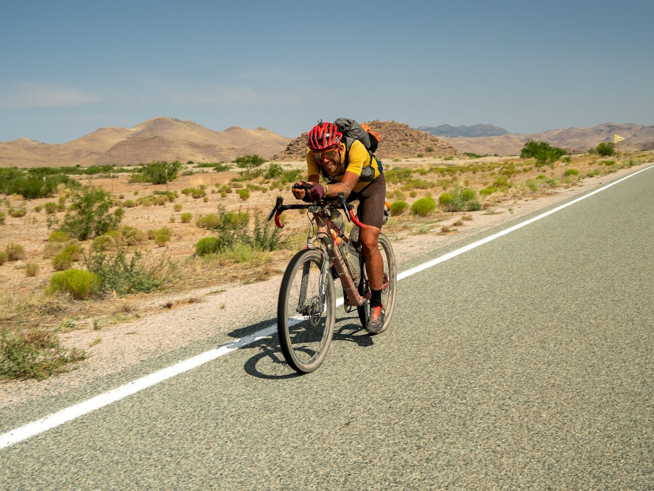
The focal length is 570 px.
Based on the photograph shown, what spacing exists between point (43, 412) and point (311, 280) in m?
2.05

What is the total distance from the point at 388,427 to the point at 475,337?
1.91 m

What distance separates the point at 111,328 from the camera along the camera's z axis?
581cm

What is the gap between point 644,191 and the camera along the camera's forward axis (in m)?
18.8

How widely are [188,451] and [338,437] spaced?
2.79ft

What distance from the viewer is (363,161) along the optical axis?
459cm

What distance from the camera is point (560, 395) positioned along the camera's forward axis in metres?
3.77

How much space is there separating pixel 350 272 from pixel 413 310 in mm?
1426

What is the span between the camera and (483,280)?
7200 mm

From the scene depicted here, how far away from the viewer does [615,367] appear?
13.8ft

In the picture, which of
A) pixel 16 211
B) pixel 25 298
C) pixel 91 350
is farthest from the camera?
pixel 16 211

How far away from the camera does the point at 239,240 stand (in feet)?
36.4

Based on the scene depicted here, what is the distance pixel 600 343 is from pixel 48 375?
4483 mm

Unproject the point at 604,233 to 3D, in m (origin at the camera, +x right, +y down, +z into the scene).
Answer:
(5.13, -0.22, 10.51)

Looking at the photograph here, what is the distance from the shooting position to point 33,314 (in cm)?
649

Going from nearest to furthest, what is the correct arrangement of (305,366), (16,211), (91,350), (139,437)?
(139,437) < (305,366) < (91,350) < (16,211)

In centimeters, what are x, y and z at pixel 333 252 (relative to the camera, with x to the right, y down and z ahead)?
(5, 6, 459)

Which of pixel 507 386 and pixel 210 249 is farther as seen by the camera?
pixel 210 249

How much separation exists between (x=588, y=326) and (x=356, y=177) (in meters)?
2.61

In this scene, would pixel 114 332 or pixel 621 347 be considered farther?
pixel 114 332

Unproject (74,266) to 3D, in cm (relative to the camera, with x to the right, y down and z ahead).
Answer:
(-559, 47, 1263)

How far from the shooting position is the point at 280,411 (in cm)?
367

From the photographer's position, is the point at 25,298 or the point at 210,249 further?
the point at 210,249
